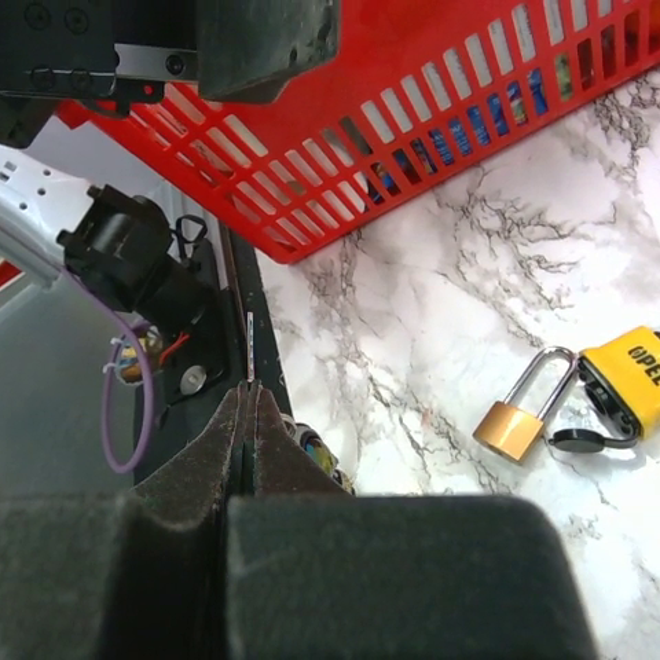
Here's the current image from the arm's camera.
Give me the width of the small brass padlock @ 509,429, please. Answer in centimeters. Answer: About 2.6 centimeters.
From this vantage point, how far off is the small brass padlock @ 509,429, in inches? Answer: About 11.6 inches.
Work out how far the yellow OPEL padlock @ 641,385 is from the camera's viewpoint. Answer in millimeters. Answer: About 256 millimeters.
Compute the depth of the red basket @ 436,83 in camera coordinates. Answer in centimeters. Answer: About 36.1 centimeters.
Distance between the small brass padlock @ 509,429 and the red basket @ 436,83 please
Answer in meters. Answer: About 0.232 meters.
